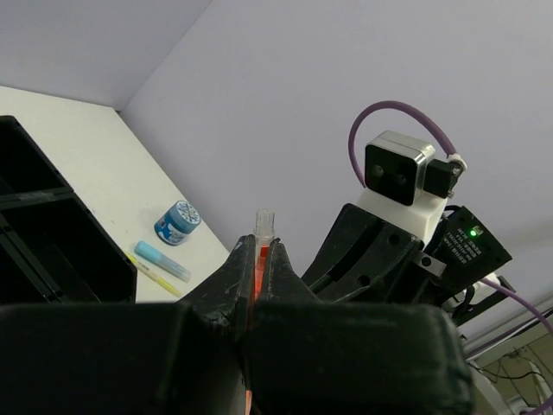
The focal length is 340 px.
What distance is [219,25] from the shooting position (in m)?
0.809

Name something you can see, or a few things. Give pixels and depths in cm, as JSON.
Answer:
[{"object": "thin yellow pen", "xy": [151, 273], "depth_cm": 58.5}, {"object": "blue marker", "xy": [162, 260], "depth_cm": 61.2}]

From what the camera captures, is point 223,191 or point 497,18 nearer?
point 497,18

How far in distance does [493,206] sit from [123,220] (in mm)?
739

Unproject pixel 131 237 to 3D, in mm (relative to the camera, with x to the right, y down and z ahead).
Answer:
(-263, 48, 613)

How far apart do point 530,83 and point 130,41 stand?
2.698 ft

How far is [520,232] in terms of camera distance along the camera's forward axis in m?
0.690

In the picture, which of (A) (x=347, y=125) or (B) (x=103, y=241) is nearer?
(B) (x=103, y=241)

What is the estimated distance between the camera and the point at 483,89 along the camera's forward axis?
0.671 metres

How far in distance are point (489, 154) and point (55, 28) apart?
0.857m

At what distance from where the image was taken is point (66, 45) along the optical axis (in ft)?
2.095

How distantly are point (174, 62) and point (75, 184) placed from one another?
432 millimetres

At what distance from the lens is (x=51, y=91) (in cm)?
70.0

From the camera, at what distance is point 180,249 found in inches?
27.59

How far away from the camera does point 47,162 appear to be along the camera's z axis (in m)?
0.460

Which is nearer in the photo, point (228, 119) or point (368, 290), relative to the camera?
point (368, 290)

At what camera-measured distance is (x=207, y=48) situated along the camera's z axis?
2.708ft

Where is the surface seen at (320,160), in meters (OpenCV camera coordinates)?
(0.101, -0.117, 0.793)
